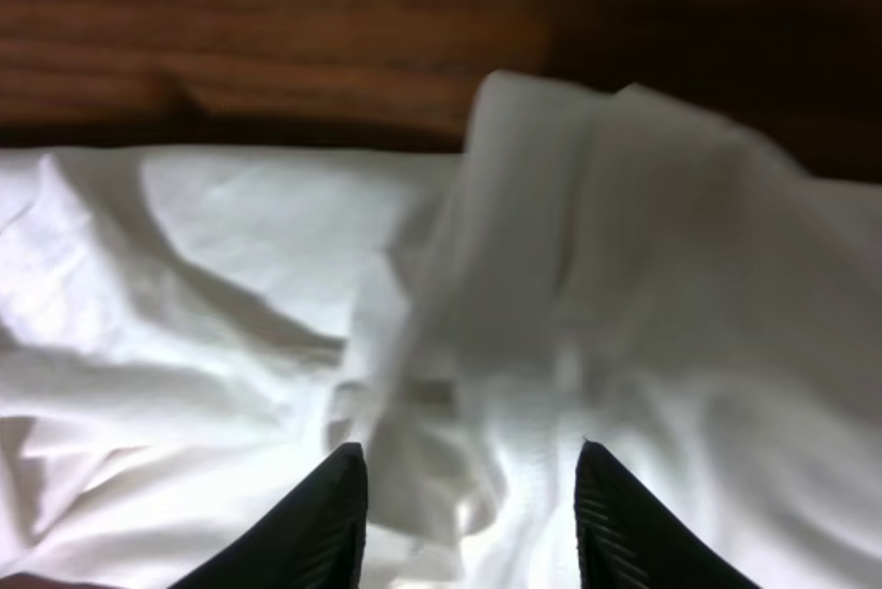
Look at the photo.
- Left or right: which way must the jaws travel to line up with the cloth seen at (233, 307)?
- Left.
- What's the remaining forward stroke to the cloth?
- 2.6 inches.
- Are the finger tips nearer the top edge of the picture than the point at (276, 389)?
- No.
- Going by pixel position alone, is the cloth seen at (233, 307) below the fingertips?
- No.
